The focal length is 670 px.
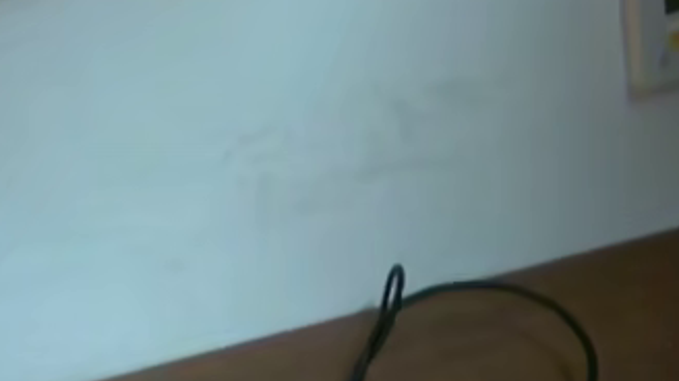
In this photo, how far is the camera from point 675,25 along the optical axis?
60.1cm

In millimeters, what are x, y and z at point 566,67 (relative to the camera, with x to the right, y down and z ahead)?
(184, -101, 609)

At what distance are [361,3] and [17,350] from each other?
0.456 m

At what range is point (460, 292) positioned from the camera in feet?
2.120

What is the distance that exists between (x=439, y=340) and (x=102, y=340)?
317 millimetres

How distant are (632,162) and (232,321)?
15.17 inches

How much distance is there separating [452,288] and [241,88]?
0.892 feet

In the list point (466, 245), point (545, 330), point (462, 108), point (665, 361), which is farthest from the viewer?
point (466, 245)

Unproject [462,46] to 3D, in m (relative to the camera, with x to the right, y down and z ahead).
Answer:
(0.097, -0.117, 0.589)

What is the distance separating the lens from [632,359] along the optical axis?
1.686 feet

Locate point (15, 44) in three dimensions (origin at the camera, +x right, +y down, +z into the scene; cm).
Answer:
(-26.8, -12.2, 52.8)

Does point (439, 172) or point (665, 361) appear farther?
point (439, 172)

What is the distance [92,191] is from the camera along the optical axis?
1.893 ft

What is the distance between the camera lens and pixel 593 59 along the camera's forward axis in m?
0.610

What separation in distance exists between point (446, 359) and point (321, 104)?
0.765 feet

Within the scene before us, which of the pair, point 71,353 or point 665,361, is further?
point 71,353

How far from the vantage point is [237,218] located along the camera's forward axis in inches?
23.87

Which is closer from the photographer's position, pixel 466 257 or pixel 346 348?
pixel 346 348

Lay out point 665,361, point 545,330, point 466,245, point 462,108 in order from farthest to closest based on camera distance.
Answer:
point 466,245 > point 462,108 > point 545,330 > point 665,361

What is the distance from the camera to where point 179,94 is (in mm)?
564

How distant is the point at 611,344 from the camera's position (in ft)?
1.750

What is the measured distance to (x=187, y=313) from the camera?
24.79 inches

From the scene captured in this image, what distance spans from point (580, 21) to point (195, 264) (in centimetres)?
38.5
